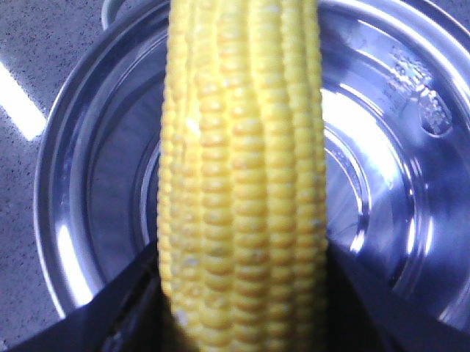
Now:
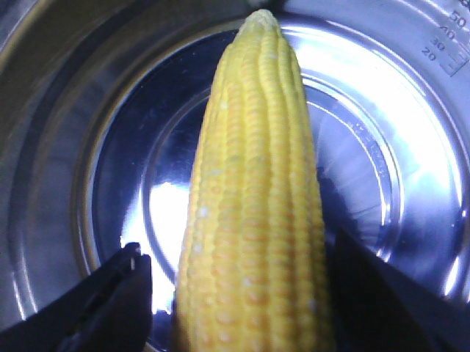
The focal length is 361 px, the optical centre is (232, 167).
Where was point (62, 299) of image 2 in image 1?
on the gripper
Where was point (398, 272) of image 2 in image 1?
on the gripper
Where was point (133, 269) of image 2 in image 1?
on the gripper
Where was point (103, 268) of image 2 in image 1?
on the gripper
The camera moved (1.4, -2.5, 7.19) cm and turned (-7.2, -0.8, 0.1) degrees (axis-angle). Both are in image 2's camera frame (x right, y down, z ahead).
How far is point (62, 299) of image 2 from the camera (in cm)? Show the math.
In image 1: it moves with the camera, so can't triangulate
Depth by eye ≈ 8.1 cm
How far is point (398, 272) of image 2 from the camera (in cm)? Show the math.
In image 1: it moves with the camera, so can't triangulate
Depth by eye ≈ 8.8 cm
